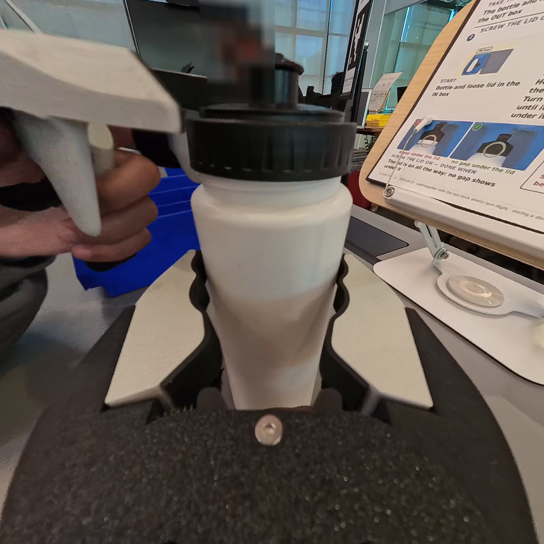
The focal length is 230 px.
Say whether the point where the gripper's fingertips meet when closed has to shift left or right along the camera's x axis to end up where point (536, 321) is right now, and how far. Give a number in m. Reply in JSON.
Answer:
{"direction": "right", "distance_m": 0.317}

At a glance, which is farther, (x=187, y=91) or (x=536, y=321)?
(x=536, y=321)

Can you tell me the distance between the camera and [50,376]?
0.224m

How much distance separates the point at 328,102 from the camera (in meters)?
1.223

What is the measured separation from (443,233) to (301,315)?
233.4 cm

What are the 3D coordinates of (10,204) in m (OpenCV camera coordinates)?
(-0.127, -0.033, 0.110)

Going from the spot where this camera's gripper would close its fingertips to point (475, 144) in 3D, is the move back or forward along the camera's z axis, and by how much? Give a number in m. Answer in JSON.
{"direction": "forward", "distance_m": 0.080}

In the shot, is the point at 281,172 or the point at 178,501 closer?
the point at 178,501

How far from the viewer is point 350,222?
20.61 inches

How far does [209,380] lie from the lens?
7.3 cm

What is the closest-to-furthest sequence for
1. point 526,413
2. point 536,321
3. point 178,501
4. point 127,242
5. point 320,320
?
point 178,501 → point 320,320 → point 127,242 → point 526,413 → point 536,321

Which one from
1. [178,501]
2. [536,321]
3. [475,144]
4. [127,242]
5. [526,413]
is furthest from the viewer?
[536,321]

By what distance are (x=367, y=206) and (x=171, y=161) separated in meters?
2.570

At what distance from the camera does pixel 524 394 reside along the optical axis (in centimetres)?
20.8

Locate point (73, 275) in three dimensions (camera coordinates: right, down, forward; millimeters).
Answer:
(-313, 6, 360)

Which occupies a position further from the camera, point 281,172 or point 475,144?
point 475,144

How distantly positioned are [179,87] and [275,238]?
0.110 m

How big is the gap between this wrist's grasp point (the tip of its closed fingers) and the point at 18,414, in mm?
261

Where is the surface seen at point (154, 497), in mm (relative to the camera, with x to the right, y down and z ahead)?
(-21, 40, 40)

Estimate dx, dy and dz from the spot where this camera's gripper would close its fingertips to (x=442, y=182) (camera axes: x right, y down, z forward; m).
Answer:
(0.177, -0.082, 0.093)

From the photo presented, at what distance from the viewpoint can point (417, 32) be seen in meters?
4.904

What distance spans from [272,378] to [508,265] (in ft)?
6.171

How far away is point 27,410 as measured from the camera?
199 millimetres

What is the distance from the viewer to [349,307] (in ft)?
0.286

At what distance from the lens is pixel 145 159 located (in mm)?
139

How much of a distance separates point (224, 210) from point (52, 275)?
0.432 metres

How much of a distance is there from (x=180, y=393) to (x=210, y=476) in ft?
0.086
